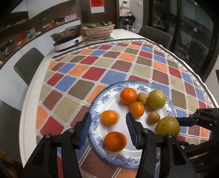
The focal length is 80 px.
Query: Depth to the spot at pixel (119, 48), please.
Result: approx. 41.0 cm
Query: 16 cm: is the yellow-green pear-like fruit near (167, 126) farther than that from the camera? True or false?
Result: false
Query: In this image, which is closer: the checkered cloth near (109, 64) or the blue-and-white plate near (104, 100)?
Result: the blue-and-white plate
